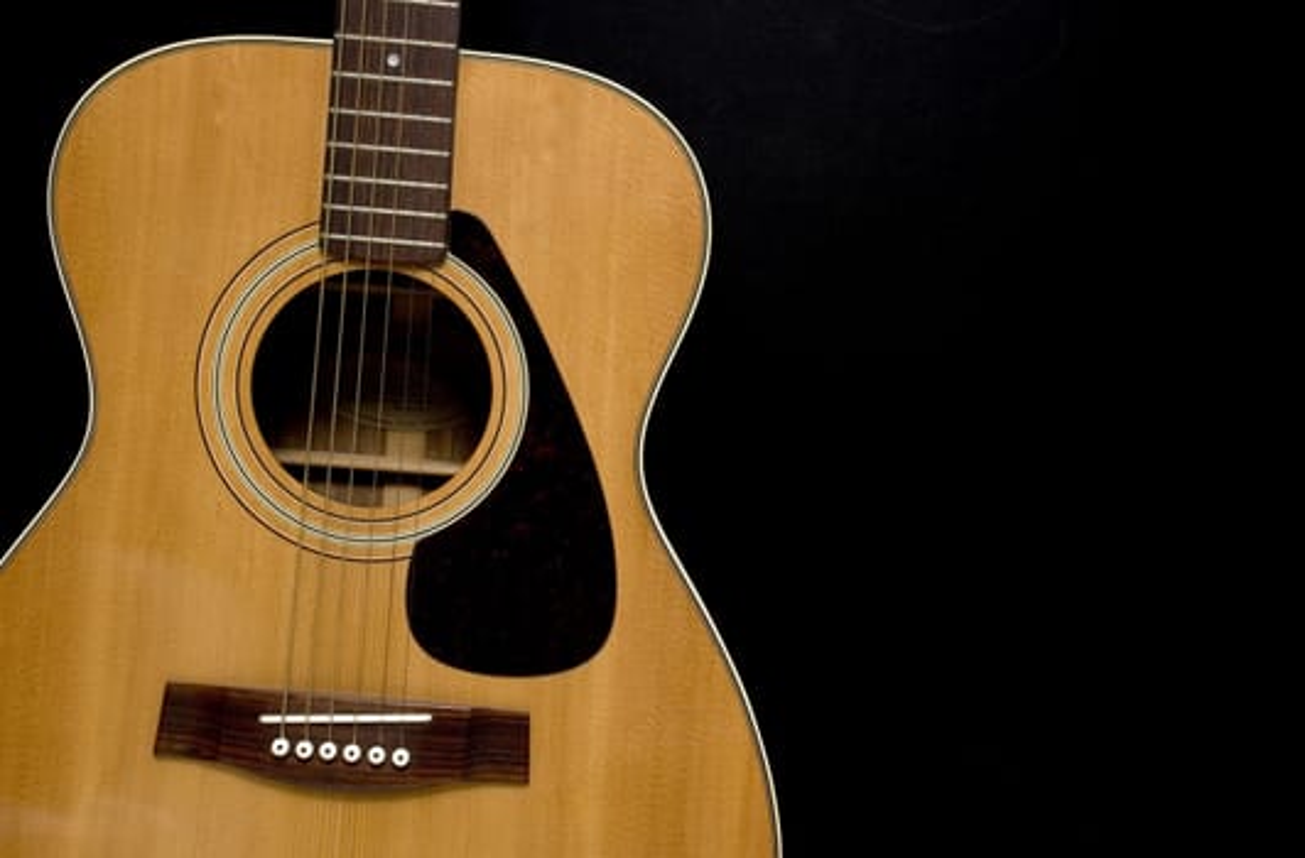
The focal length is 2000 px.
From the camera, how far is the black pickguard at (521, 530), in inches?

34.4

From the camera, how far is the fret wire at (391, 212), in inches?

34.5

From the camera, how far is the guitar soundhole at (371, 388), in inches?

37.5

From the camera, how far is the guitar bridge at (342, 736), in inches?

33.4

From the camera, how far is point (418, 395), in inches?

37.6

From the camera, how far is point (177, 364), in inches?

33.9

